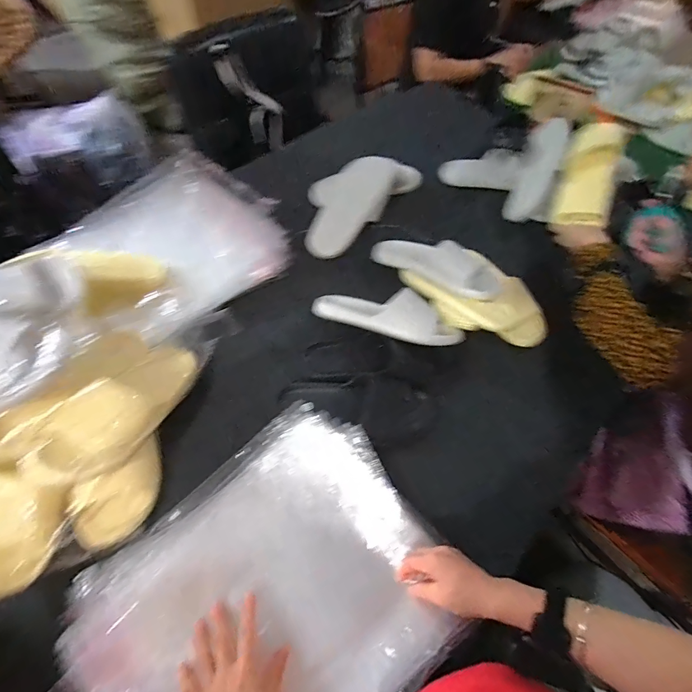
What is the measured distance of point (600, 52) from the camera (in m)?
1.630

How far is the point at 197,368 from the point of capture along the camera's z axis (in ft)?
2.063

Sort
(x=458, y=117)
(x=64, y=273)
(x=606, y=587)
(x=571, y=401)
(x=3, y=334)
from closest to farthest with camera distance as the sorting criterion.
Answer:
1. (x=3, y=334)
2. (x=64, y=273)
3. (x=606, y=587)
4. (x=571, y=401)
5. (x=458, y=117)

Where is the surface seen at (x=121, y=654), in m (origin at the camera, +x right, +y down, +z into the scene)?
(-0.254, 0.348, 0.422)

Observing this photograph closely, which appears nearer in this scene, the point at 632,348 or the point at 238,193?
the point at 632,348

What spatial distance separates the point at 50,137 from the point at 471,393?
2.185 m

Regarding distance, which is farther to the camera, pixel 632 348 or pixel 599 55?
pixel 599 55

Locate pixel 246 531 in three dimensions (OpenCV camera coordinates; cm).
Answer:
(-13.3, 24.8, 50.0)

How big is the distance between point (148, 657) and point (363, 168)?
2.945 ft

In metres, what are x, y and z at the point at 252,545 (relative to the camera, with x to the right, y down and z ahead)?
(-0.124, 0.264, 0.497)

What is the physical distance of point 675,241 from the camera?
2.432 feet

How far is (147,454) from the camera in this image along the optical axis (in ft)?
1.765

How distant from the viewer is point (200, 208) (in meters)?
0.778

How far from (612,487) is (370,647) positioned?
70.8 centimetres

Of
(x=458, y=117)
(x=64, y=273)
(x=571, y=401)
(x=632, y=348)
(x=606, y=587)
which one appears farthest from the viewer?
(x=458, y=117)

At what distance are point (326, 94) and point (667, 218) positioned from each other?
190.8 cm

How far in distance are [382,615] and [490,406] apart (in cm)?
37.7

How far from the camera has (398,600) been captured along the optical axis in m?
0.479

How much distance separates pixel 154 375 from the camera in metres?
0.575

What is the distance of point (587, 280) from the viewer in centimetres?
73.5

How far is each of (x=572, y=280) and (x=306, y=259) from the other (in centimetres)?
55.1

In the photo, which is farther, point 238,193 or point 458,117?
point 458,117

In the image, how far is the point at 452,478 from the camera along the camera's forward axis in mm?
599
